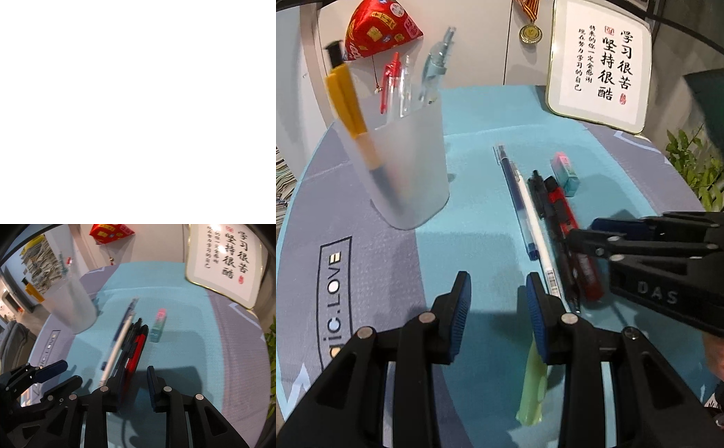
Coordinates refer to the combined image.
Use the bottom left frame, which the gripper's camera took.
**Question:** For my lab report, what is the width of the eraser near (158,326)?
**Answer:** around 1.4 centimeters

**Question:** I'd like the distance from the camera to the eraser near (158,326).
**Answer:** around 13.5 centimeters

